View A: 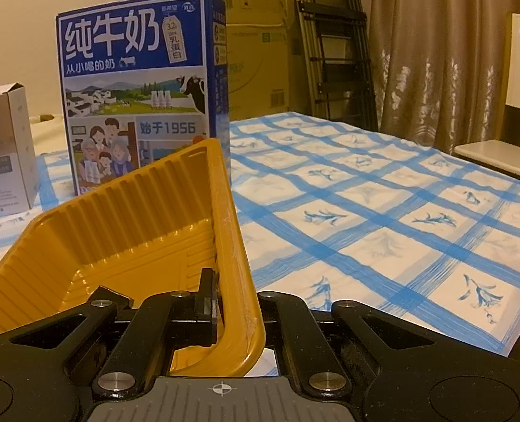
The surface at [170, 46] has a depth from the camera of 15.4 inches.
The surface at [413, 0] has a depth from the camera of 53.3 inches.
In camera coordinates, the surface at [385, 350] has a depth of 2.6 inches.
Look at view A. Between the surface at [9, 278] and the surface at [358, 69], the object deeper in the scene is the surface at [358, 69].
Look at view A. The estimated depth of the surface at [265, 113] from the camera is 40.5 inches.
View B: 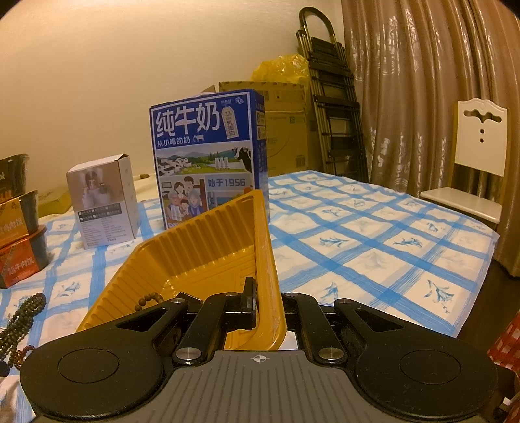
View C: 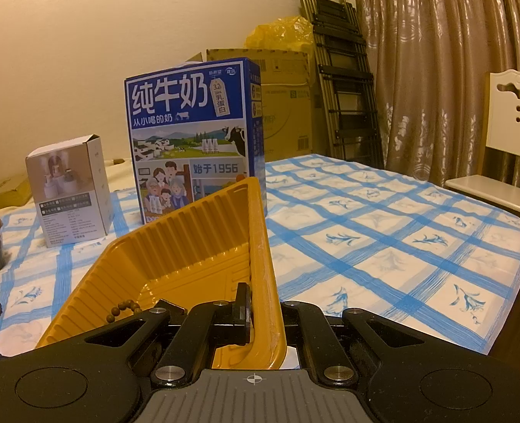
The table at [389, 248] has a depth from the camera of 15.5 inches.
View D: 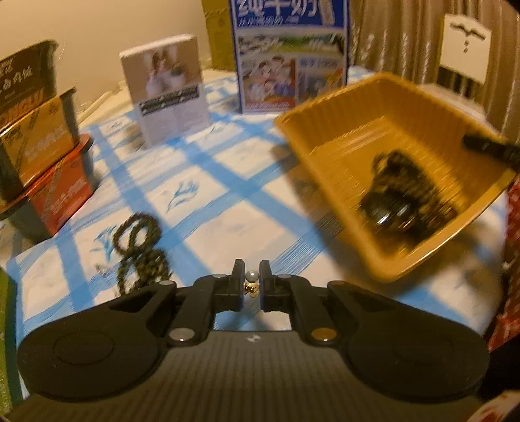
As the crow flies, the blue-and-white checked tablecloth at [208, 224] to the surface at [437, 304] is 9.7 inches.
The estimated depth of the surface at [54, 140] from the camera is 9.3 inches.
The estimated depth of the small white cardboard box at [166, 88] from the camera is 14.2 inches.
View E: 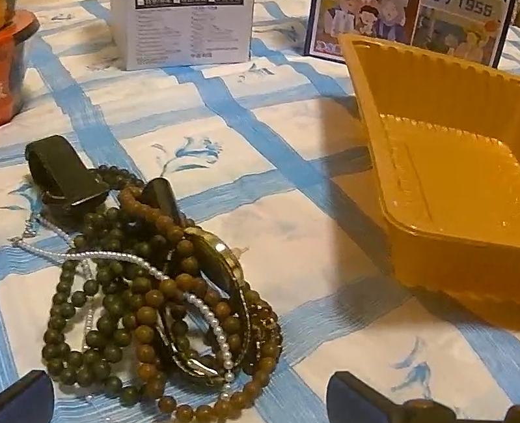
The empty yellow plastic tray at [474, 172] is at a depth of 14.9 inches.
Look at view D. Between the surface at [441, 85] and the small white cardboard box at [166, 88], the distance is 62.0 inches.
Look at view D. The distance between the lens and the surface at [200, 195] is 11.7 inches.
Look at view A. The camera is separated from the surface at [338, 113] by 65.8 inches.
